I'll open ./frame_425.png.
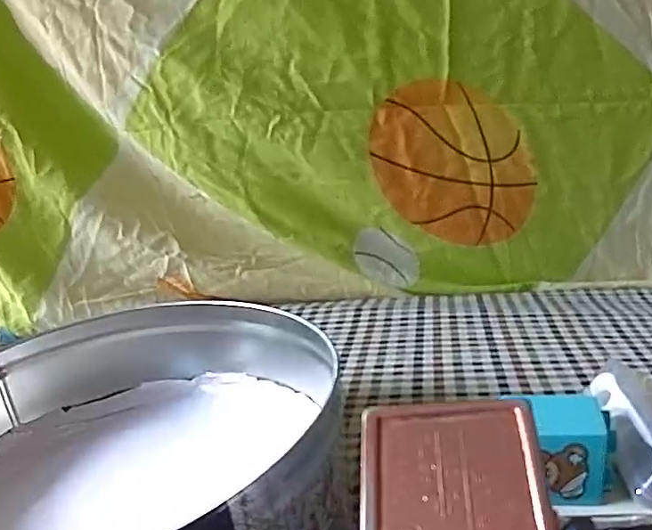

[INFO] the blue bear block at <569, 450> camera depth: 0.163 m
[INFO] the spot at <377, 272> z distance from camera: 0.535 m
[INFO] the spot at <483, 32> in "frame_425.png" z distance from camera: 0.448 m
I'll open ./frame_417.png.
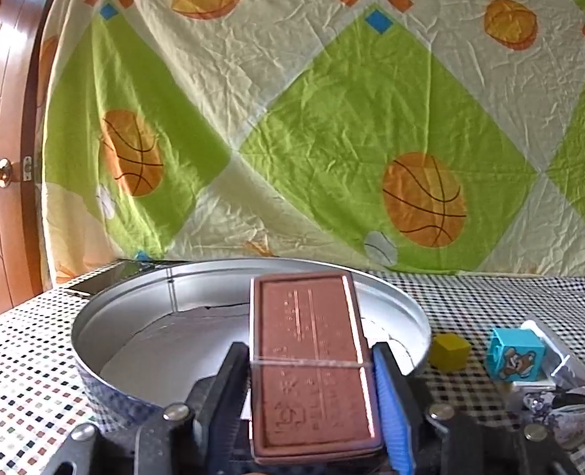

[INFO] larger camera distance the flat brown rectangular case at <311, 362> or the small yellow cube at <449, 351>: the small yellow cube
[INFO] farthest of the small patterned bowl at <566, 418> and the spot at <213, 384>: the small patterned bowl at <566, 418>
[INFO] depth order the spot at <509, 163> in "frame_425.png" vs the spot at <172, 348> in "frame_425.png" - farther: the spot at <509, 163> in "frame_425.png"
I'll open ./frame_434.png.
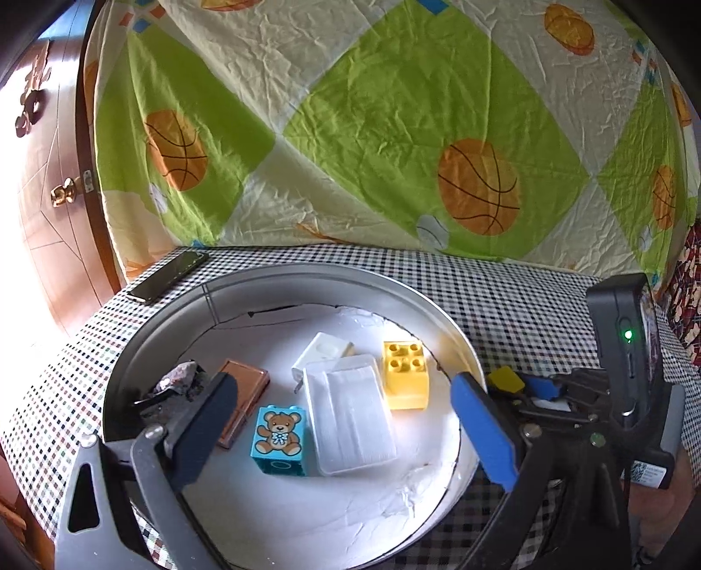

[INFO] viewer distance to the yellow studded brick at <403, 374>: 0.178 m
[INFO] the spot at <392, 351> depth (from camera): 0.192 m
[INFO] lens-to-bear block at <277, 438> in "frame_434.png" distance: 0.145 m
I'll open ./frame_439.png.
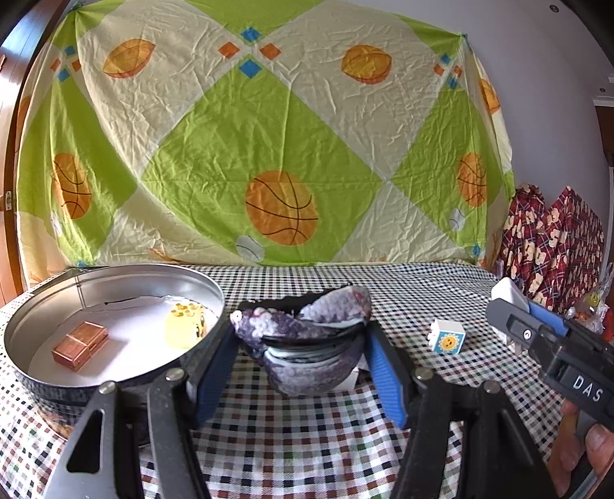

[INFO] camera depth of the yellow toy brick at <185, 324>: 0.217 m
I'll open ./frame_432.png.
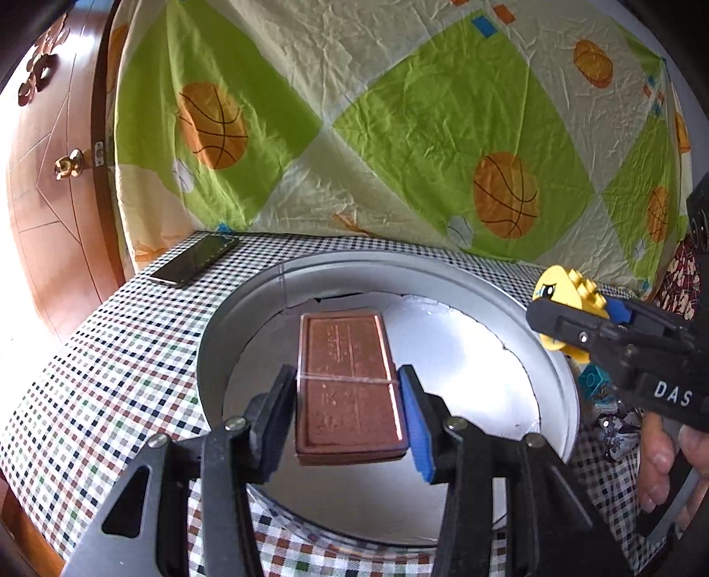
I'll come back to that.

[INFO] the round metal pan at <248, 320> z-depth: 0.227 m
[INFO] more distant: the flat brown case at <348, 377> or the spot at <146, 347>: the spot at <146, 347>
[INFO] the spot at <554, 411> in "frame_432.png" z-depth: 0.147 m
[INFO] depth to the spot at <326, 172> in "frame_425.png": 0.494 m
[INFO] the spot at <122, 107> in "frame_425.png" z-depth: 0.496 m
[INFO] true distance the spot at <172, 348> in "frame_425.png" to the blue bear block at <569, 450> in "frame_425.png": 0.264 m
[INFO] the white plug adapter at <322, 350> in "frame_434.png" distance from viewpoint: 0.222 m
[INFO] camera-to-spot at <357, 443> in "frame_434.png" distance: 0.154 m
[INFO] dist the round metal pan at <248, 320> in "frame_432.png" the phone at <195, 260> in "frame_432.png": 0.209 m
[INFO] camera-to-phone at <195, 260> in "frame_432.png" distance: 0.359 m
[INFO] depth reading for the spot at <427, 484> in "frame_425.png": 0.110 m
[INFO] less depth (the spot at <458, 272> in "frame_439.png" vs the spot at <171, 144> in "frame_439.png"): the spot at <171, 144> in "frame_439.png"
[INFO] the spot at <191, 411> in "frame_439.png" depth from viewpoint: 0.059 m
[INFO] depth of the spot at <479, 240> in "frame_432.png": 0.457 m
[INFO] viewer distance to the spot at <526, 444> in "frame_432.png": 0.061 m
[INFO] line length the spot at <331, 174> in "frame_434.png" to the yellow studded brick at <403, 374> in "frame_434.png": 0.324 m
